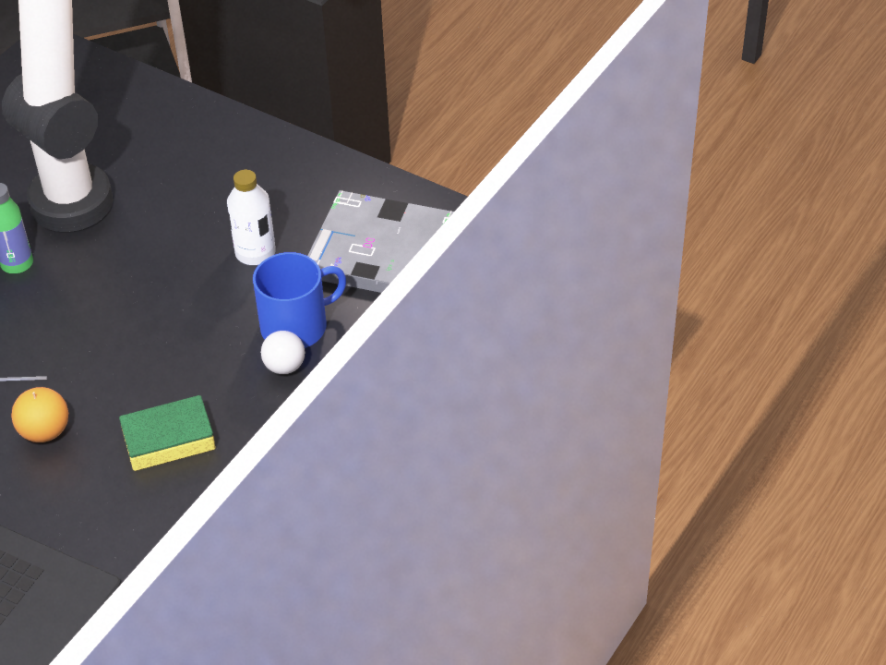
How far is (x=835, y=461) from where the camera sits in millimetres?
3191

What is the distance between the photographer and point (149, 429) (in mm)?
2216

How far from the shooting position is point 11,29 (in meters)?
3.09

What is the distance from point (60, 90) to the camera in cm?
236.4

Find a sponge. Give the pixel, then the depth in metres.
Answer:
(167, 432), 2.212 metres

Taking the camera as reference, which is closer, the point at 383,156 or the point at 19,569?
the point at 19,569

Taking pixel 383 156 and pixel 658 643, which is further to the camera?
pixel 383 156

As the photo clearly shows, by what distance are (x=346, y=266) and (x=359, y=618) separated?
66.8cm

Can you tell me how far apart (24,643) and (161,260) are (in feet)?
2.08

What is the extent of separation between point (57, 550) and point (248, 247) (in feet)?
1.72

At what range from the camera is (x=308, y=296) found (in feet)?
7.50

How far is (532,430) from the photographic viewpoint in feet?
6.99

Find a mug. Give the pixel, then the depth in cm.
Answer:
(291, 284), 237.5 cm

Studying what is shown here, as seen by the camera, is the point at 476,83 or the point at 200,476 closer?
the point at 200,476

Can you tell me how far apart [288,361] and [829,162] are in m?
1.81

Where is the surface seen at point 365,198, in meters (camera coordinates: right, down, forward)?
(-0.109, -0.190, 2.507)

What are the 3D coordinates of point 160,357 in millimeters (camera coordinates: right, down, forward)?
(-373, 33, 2341)

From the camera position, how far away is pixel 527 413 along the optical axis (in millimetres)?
2089

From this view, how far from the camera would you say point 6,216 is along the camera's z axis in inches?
93.80
